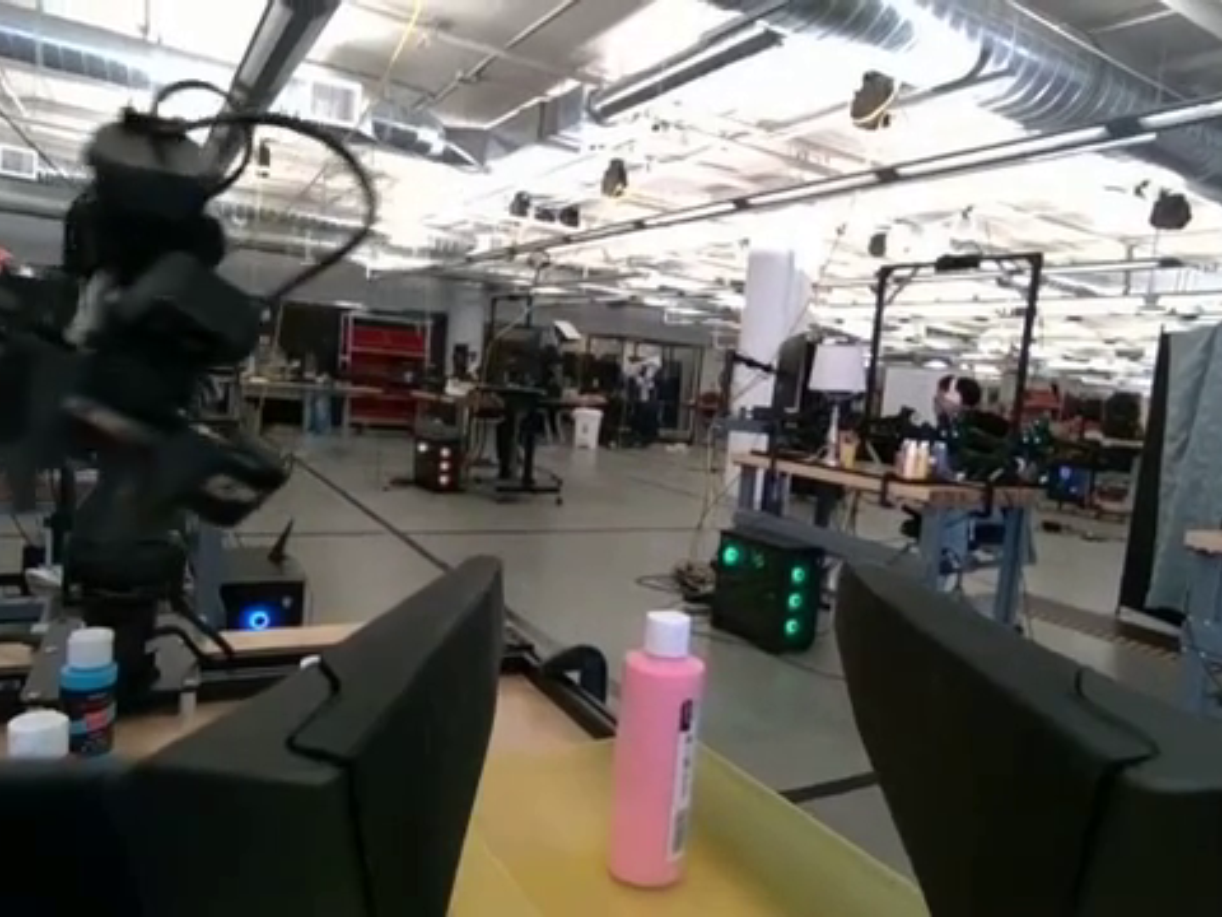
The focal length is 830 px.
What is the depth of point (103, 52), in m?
4.209
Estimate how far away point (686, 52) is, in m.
4.280
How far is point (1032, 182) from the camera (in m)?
5.231
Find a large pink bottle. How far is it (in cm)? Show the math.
Pixel: (653, 762)
Edges: (617, 745), (696, 752)
Apparent size = √((696 − 617)² + (752 − 745)²) = 79 px
Actual size ≈ 4.7 cm
Distance from the camera = focal length × actual size ÷ apparent size = 830 × 4.7 ÷ 79 = 49.4 cm
